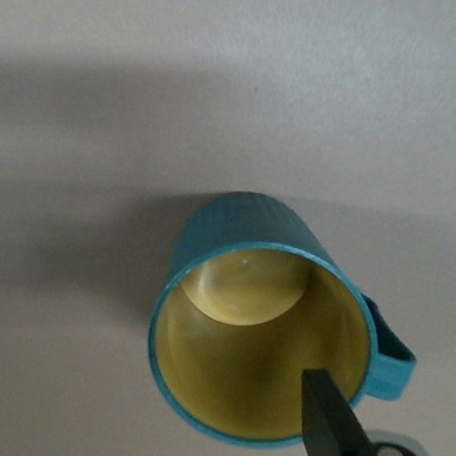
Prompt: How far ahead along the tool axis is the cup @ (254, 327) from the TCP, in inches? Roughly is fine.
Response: 5 inches

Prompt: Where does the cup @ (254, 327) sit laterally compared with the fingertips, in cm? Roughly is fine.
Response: Right 5 centimeters

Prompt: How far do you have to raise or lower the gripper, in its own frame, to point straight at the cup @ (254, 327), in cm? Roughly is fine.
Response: Down 3 centimeters

